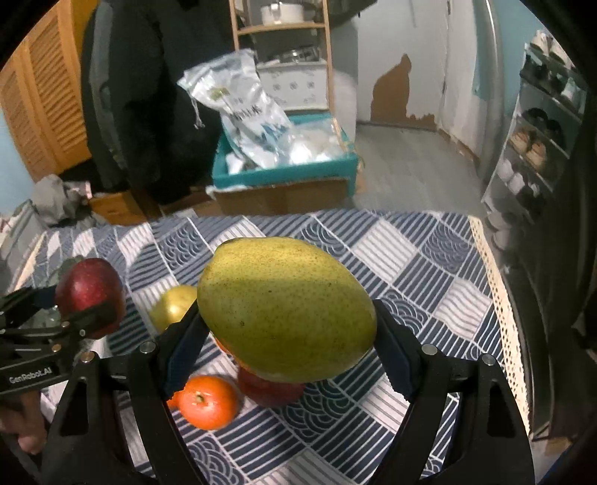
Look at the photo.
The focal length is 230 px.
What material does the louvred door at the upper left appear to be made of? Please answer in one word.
Wood
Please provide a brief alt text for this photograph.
Gripper above fruit on a patterned tablecloth
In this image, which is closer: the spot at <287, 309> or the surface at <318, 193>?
spot at <287, 309>
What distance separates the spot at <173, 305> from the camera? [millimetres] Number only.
228
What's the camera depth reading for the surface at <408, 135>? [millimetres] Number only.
1330
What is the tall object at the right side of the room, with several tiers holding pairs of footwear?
It is a shoe rack.
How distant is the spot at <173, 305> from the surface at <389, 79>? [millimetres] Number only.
1702
